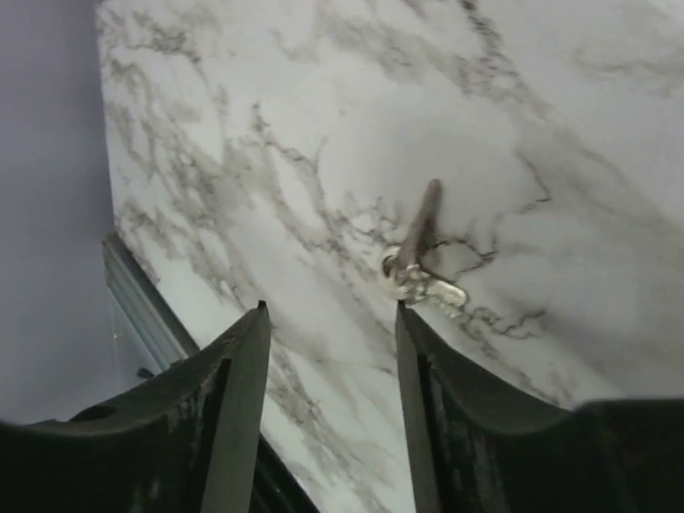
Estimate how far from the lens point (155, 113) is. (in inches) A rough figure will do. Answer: ~14 inches
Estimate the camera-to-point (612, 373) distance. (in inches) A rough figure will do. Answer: ~5 inches
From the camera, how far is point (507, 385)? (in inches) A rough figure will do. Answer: ~3 inches
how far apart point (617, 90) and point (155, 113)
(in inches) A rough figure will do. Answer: ~12 inches
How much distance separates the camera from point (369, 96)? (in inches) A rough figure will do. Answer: ~7 inches
